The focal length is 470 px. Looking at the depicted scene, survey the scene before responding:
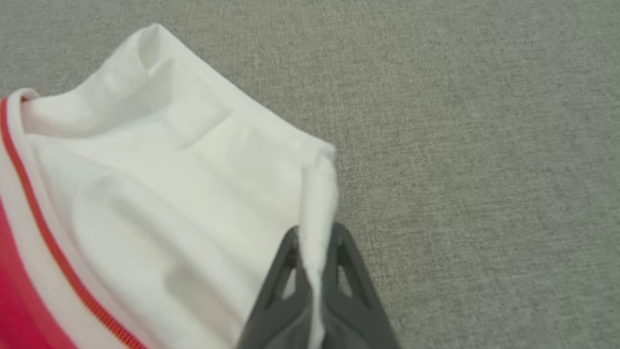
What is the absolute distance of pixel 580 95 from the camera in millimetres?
179

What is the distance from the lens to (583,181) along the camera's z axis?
154 mm

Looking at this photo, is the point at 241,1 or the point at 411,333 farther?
the point at 241,1

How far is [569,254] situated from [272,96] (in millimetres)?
115

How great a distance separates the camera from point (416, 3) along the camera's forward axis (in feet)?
0.728

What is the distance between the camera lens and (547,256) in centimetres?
13.8

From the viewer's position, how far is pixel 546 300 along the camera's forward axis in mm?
130

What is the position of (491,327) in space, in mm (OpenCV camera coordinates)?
(49, 41, 126)

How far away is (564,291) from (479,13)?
0.437 ft

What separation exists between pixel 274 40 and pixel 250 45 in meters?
0.011

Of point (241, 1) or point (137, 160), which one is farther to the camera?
point (241, 1)

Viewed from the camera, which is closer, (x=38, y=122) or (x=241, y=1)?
(x=38, y=122)

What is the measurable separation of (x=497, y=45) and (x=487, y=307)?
0.386 ft

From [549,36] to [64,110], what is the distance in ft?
0.625

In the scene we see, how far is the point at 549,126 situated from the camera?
16.9 cm

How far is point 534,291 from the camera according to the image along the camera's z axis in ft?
0.431

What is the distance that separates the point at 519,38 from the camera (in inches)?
7.93

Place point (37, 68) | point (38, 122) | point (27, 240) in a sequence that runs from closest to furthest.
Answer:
point (27, 240) → point (38, 122) → point (37, 68)

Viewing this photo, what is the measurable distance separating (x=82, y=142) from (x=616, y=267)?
16.3cm

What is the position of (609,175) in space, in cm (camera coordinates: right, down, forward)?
(9.8, 0.1, 15.5)

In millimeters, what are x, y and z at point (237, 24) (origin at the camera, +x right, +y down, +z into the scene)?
(-33, -68, 217)

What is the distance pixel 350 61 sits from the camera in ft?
0.642

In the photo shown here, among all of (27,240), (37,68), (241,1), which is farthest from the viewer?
(241,1)
